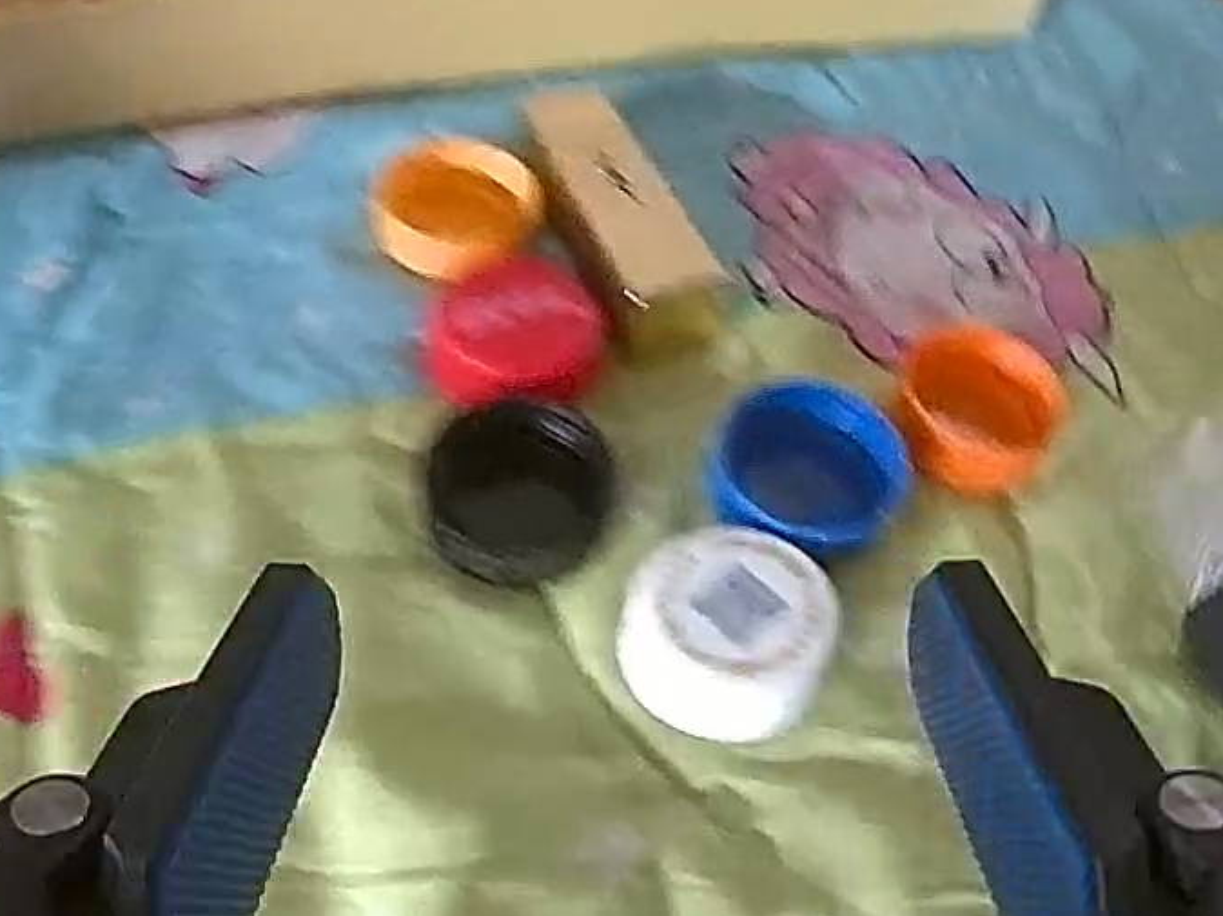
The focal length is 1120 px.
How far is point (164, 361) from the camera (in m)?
0.184
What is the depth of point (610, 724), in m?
0.149
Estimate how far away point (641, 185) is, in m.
0.208
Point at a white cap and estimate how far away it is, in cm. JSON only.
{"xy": [730, 615], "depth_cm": 14.9}
